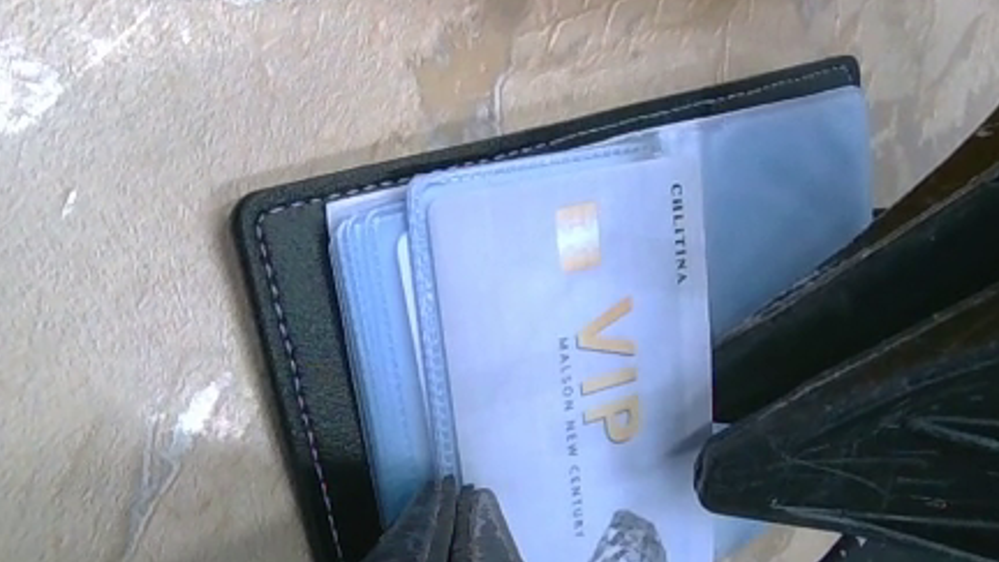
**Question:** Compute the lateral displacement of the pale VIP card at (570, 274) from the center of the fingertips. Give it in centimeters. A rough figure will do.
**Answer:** Approximately 2 cm right.

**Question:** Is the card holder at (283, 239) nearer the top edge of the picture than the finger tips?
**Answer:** Yes.

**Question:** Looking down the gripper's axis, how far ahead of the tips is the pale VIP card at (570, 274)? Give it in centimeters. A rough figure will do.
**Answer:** Roughly 3 cm ahead of the tips.

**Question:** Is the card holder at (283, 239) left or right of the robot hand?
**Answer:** I'd say left.

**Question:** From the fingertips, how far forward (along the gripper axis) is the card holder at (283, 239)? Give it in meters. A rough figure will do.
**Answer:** Approximately 0.02 m.

